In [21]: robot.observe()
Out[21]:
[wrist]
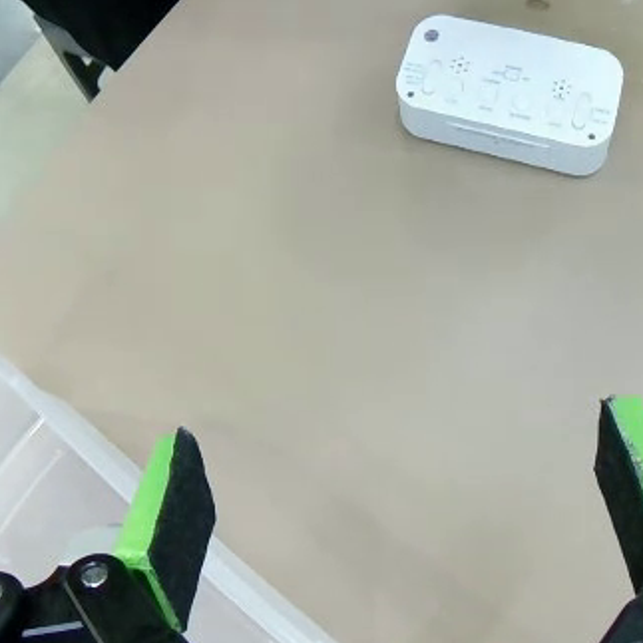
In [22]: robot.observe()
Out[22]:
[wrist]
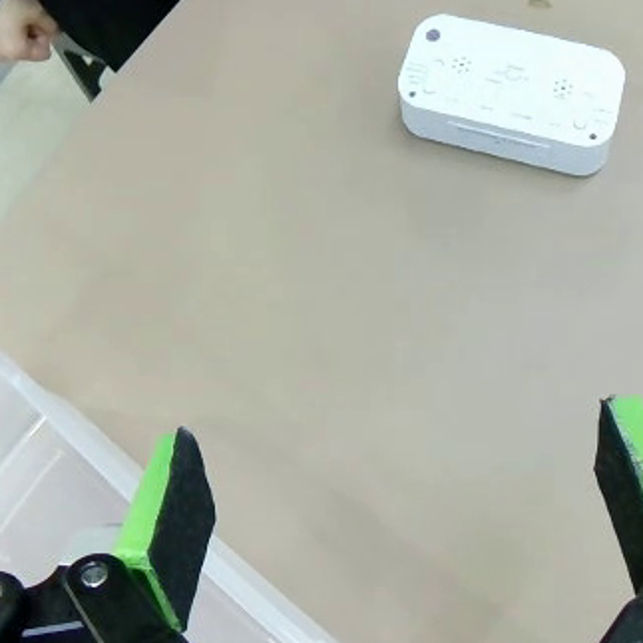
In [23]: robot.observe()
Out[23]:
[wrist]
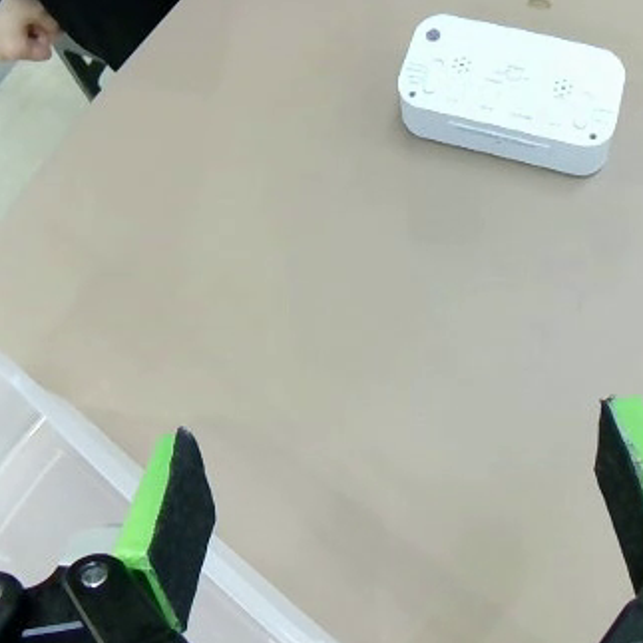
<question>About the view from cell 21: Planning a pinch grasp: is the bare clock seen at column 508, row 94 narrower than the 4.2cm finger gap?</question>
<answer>no</answer>
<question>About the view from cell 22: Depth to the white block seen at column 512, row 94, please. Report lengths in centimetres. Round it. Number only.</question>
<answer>42</answer>
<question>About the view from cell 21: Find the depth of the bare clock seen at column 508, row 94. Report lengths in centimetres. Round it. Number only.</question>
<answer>42</answer>
